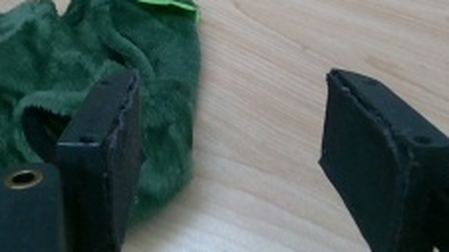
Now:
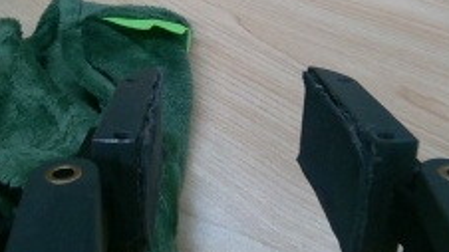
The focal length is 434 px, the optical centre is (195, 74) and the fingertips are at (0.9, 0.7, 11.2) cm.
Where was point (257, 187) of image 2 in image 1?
[253, 129]
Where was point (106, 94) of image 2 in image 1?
[132, 53]
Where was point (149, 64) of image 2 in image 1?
[166, 32]
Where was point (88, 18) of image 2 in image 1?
out of view
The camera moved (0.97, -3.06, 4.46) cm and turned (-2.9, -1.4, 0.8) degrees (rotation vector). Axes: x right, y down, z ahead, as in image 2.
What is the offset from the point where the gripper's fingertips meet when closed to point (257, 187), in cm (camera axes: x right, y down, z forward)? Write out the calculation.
Same point in image 1: (253, 129)
Lens distortion: small
With the camera's turn undone = (253, 129) rotated by (2.9, 1.4, -0.8) degrees = (264, 106)
Shift in y = 106 - 187 = -81 px
Pixels from centre = 106 - 74 = 32 px
Depth = (focal length * move down - pixels from centre * move ahead) / shift = (434 * (-3.06) - 32 * 4.46) / (-81) = (-1328.04 - 142.72) / (-81) = -1470.76 / (-81) = 18.2 cm
Right of the camera = (x - centre x) * depth / focal length = (257 - 195) * 18.2 / 434 = 2.6 cm
Down from the camera = (y - centre y) * depth / focal length = (187 - 74) * 18.2 / 434 = 4.7 cm
Offset = (right, down, depth) - fingertips = (2.6, 4.7, 18.2) - (0.9, 0.7, 11.2) = (1.7, 4.0, 7.0) cm
Would the fingertips close on that exact spot? no
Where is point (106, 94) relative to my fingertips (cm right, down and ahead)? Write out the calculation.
Same point in image 1: (132, 53)
Lens distortion: small
With the camera's turn undone = (132, 53) rotated by (2.9, 1.4, -0.8) degrees = (142, 32)
Shift in y = 32 - 94 = -62 px
Pixels from centre = 32 - 74 = -42 px
Depth = (focal length * move down - pixels from centre * move ahead) / shift = (434 * (-3.06) - (-42) * 4.46) / (-62) = (-1328.04 - (-187.32)) / (-62) = -1140.72 / (-62) = 18.4 cm
Right of the camera = (x - centre x) * depth / focal length = (106 - 195) * 18.4 / 434 = -3.8 cm
Down from the camera = (y - centre y) * depth / focal length = (94 - 74) * 18.4 / 434 = 0.8 cm
Offset = (right, down, depth) - fingertips = (-3.8, 0.8, 18.4) - (0.9, 0.7, 11.2) = (-4.7, 0.1, 7.2) cm
Would the fingertips close on that exact spot? no
